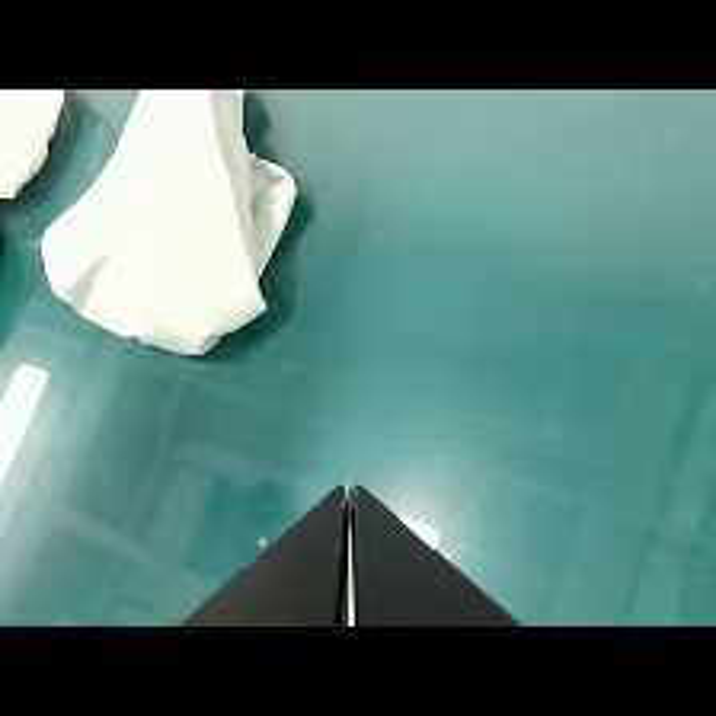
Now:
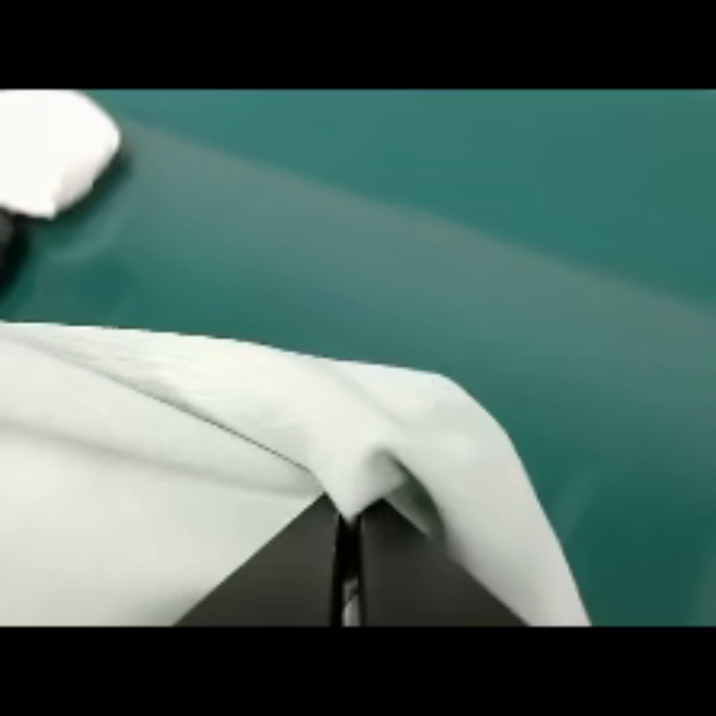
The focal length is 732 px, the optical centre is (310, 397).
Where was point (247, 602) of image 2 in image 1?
on the gripper
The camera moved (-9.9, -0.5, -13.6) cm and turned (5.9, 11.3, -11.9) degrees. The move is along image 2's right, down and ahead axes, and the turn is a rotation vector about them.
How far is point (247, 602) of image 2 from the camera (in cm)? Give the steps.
Match in image 1: it moves with the camera, so can't triangulate
Depth by eye: about 11.2 cm
